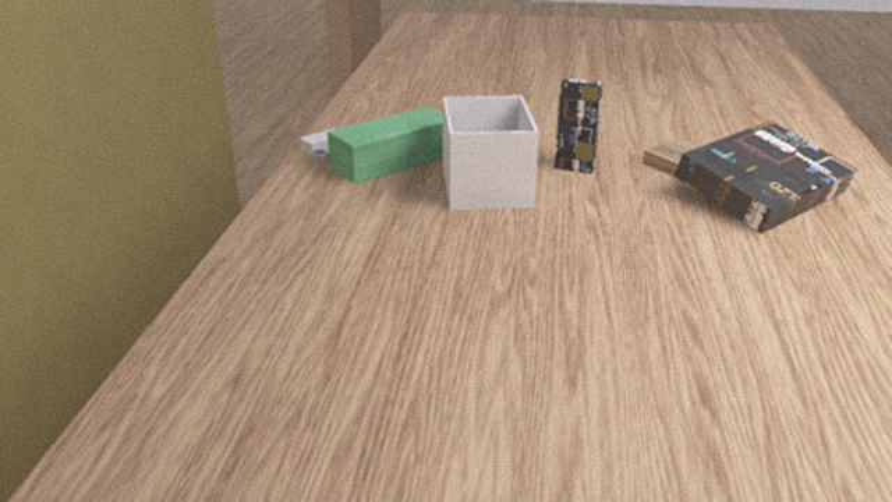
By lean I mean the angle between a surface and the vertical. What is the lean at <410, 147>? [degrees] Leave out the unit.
0
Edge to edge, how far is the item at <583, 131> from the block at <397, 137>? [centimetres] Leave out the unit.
10
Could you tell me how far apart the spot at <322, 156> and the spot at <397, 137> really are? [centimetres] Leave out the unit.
8
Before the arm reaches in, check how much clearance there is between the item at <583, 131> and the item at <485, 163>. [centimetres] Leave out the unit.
3
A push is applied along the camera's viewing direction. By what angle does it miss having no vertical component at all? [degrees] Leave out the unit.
29
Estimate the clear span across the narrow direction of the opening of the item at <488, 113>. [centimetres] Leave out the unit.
7
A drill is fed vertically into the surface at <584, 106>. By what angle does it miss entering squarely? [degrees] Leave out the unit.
90
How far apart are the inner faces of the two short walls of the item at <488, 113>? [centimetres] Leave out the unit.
8
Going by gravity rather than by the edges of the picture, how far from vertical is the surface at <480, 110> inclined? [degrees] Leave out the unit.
0
